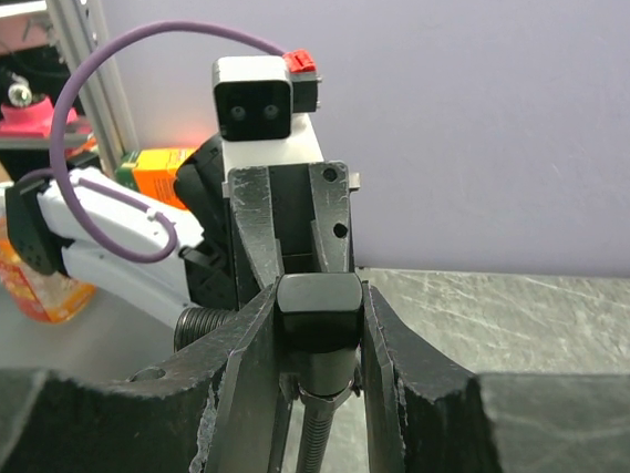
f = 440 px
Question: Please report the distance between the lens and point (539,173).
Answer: ~626 mm

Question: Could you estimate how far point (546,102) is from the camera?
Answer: ~568 mm

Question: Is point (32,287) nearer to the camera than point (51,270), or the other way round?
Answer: Point (51,270)

